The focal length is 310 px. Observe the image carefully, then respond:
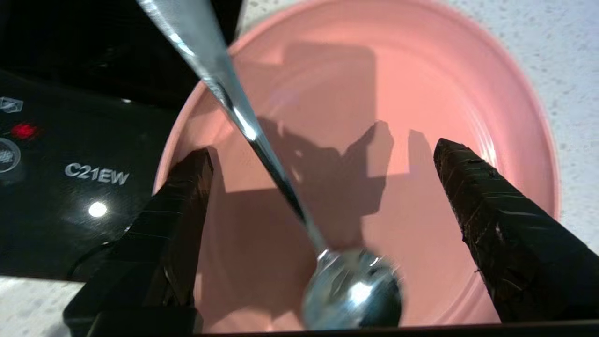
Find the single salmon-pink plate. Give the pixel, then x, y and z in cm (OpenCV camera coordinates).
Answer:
(420,94), at (6.3, -4.0, 15.8)

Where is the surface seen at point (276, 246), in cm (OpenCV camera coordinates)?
(-1.1, 3.5, 14.4)

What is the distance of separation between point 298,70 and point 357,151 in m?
0.049

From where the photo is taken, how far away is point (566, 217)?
19.1 cm

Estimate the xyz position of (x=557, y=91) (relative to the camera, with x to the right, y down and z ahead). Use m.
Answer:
(0.160, -0.049, 0.187)

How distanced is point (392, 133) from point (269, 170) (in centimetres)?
6.7

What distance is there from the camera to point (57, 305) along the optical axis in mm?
122

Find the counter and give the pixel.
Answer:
(570, 56)

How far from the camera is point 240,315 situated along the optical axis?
136 millimetres

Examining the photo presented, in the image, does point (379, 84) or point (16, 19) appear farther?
point (379, 84)

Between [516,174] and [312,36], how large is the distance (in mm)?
137

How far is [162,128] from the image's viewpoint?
0.124m

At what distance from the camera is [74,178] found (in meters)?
0.116

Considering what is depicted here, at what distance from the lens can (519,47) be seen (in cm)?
17.9

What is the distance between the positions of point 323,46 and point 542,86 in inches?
5.68

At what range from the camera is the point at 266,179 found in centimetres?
14.1

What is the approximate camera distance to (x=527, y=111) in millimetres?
161
